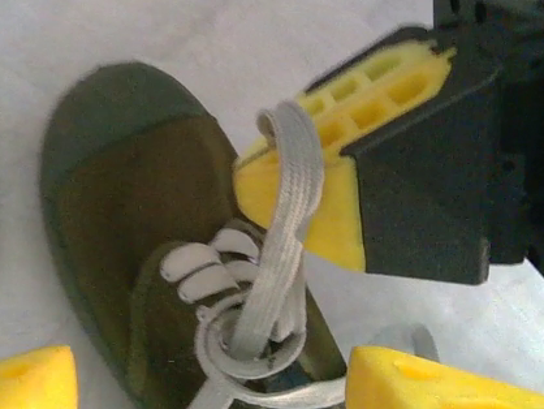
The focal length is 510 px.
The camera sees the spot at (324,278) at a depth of 11.7 in.
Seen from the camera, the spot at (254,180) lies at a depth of 5.5 in.
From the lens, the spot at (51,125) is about 8.1 in away.
